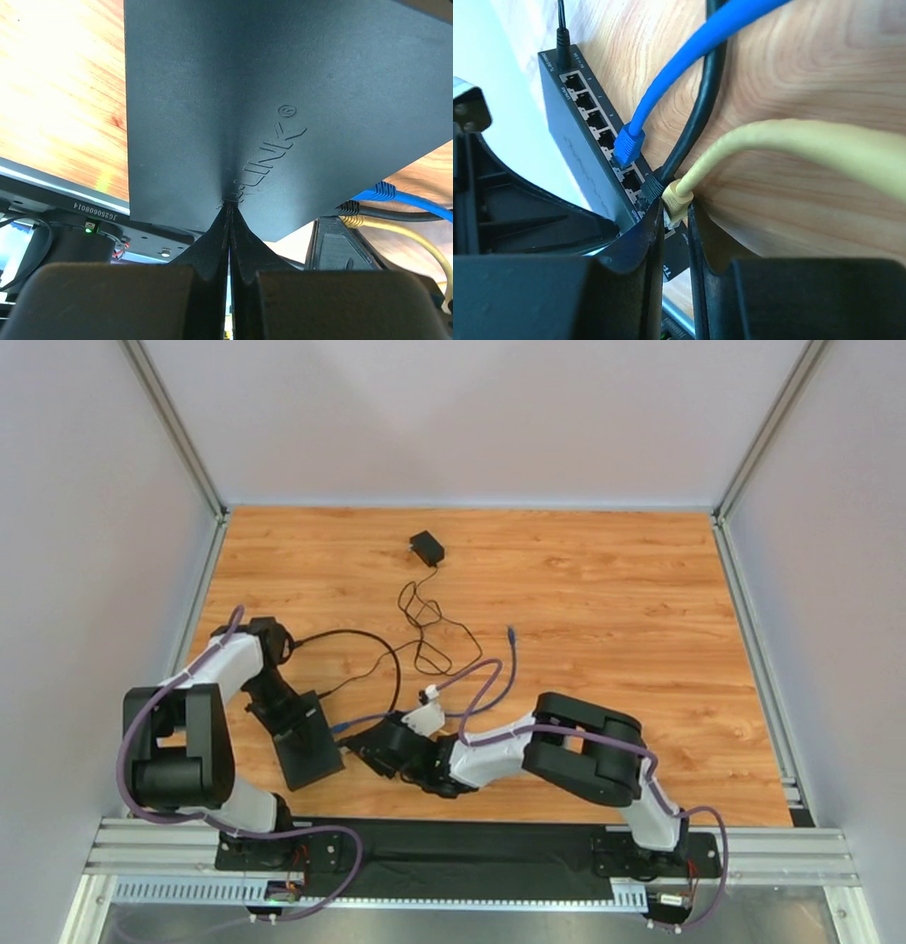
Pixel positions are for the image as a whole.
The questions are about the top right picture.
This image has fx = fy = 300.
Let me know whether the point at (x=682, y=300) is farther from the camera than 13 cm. Yes.
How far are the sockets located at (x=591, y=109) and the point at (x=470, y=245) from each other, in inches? 3.9 in.
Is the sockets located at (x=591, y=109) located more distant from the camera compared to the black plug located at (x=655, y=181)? Yes.
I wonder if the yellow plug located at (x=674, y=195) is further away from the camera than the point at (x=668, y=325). No.
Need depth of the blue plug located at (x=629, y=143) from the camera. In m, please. 0.148 m.
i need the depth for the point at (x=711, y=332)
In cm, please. 6.5 cm.
